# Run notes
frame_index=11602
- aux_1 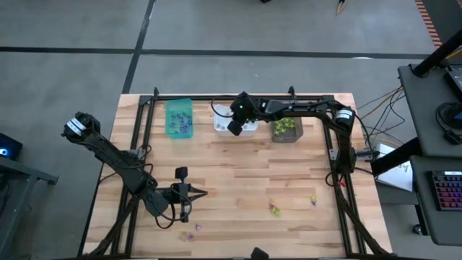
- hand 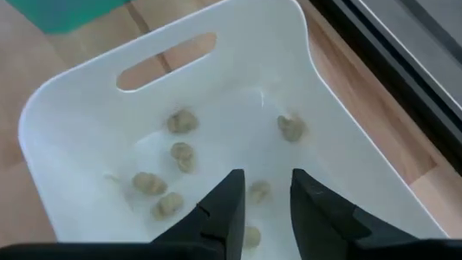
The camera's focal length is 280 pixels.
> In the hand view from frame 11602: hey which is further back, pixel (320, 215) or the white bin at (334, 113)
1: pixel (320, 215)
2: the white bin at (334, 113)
2
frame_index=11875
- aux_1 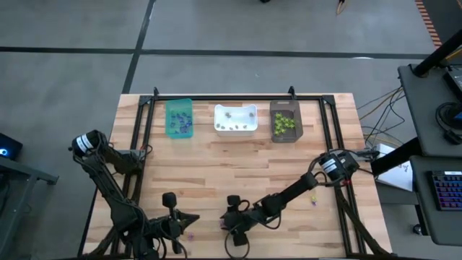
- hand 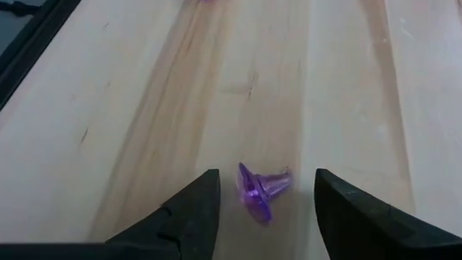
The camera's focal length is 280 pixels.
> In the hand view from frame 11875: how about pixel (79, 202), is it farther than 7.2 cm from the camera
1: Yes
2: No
1
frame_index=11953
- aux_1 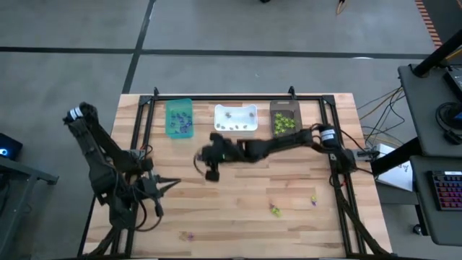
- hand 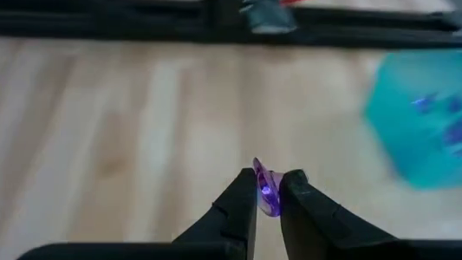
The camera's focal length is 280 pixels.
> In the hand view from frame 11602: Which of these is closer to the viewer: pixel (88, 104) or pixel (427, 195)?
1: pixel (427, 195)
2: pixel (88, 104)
2
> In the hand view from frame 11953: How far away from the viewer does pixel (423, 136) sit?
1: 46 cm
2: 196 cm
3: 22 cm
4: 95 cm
3
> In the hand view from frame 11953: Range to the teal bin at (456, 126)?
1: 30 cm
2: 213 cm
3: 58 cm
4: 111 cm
1
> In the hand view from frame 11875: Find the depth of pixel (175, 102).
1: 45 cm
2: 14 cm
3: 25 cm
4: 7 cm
2
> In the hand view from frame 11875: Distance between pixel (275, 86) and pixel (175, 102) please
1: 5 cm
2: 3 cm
1
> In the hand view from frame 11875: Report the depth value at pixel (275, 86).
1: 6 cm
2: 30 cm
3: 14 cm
3
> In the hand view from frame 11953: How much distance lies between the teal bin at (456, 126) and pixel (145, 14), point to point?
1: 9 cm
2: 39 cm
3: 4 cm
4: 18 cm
2
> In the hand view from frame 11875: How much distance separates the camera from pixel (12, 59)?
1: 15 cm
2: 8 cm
1
